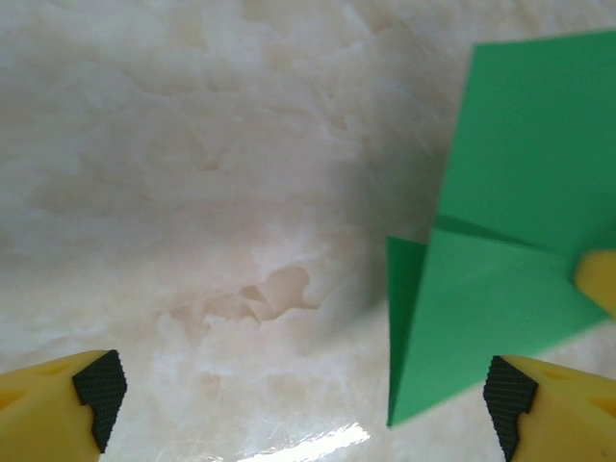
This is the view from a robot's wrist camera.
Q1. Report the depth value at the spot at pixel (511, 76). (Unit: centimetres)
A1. 17.5 cm

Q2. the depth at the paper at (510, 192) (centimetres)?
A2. 16.6 cm

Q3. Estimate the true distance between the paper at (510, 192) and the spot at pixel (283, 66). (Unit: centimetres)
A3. 14.3 cm

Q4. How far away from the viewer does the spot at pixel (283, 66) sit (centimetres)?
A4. 22.3 cm

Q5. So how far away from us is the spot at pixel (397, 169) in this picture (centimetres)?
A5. 25.0 cm

